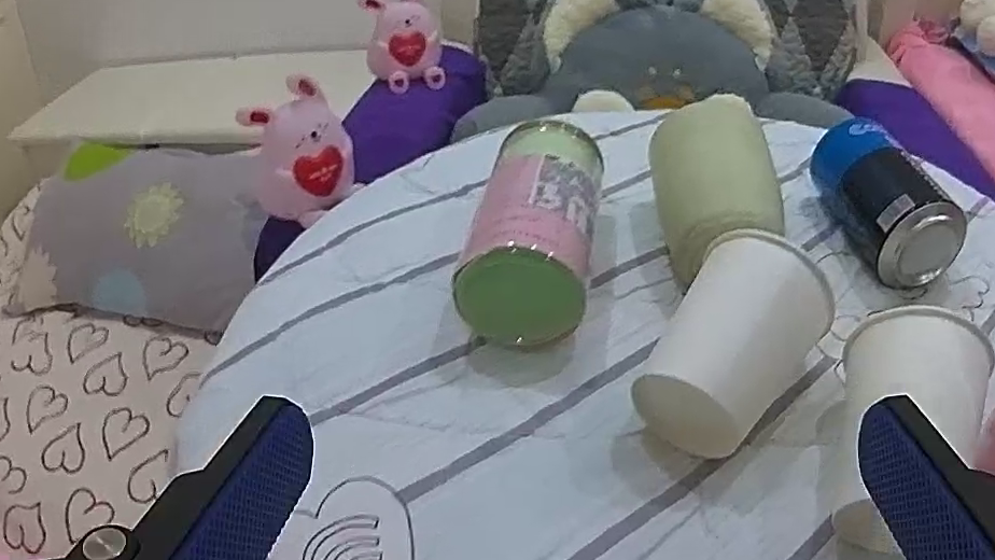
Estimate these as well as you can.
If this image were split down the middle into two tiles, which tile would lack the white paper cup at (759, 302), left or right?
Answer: left
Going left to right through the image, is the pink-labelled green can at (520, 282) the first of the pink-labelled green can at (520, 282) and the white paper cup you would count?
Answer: yes
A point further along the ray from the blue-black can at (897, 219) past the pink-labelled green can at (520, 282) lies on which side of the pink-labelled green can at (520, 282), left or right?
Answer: left
